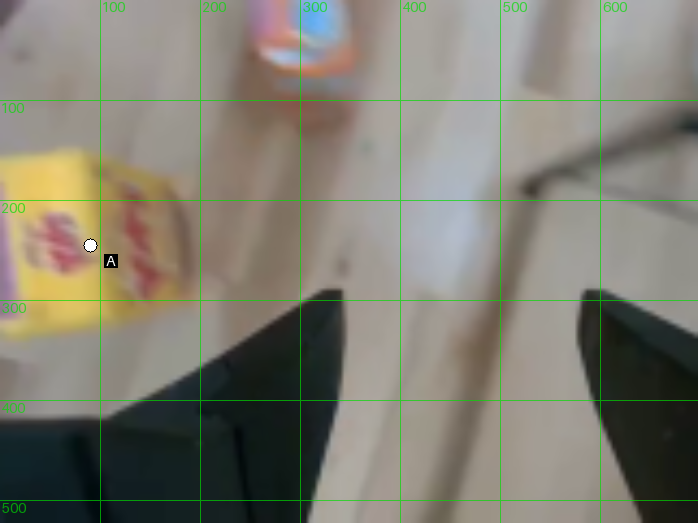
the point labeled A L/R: left
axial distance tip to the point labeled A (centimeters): 10
